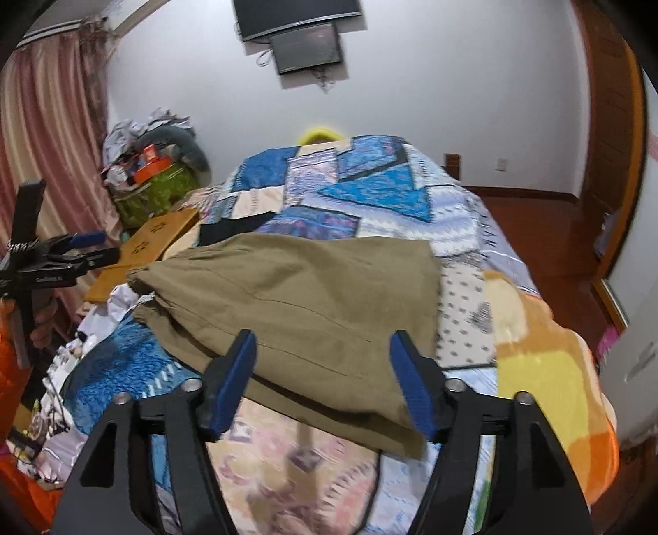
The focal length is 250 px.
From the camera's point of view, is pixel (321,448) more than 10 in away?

No.

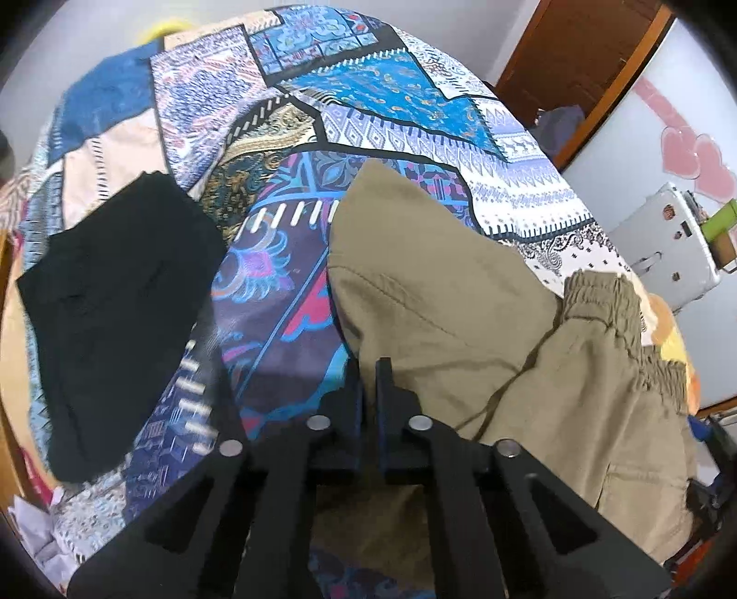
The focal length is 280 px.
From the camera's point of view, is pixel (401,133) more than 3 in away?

Yes.

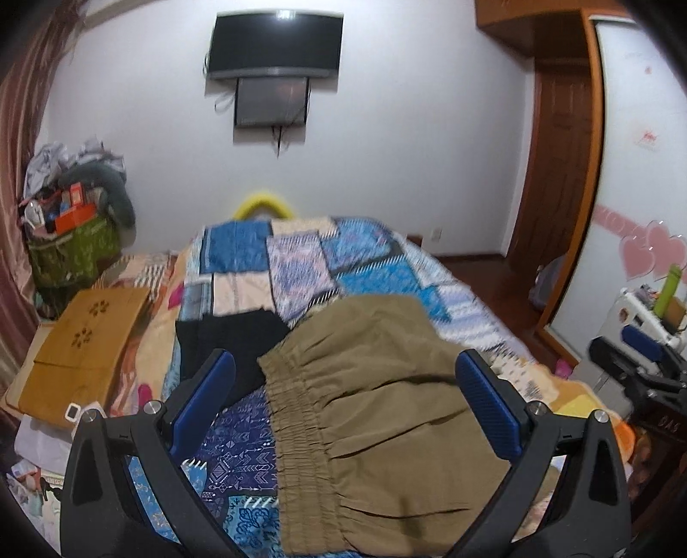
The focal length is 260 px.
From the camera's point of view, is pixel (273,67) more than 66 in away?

No.

